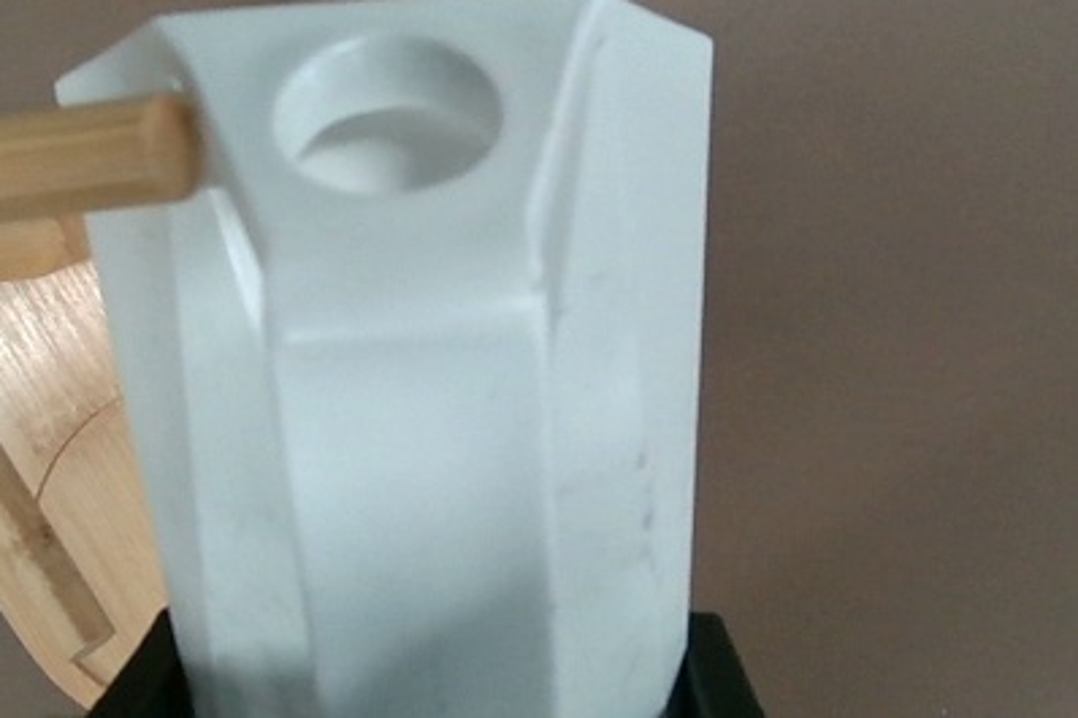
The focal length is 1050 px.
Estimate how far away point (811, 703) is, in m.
0.416
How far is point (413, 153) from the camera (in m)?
0.109
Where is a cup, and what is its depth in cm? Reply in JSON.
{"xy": [423, 453], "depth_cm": 10.2}
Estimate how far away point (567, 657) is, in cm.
12.1
